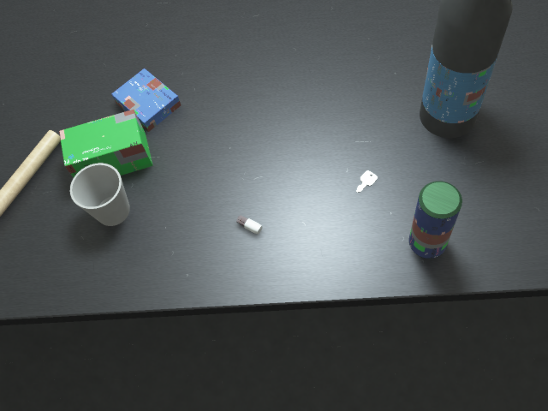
Which object lies further away from the lens, the can @ x=434, y=218 or the point at x=467, y=318?
(1) the can @ x=434, y=218
(2) the point at x=467, y=318
2
Tell me how far into the scene the box @ x=107, y=144 sits, measured from the camera.
(1) 945 mm
(2) 410 mm
(3) 270 mm
(4) 622 mm
1
Say which is more distant from the camera: the key @ x=366, y=181 or the point at x=94, y=14.
(1) the key @ x=366, y=181
(2) the point at x=94, y=14
2
How far away does the plug @ x=249, y=224 sit from the point where this was shot?
(1) 5010 mm
(2) 2847 mm
(3) 919 mm
(4) 1618 mm
3
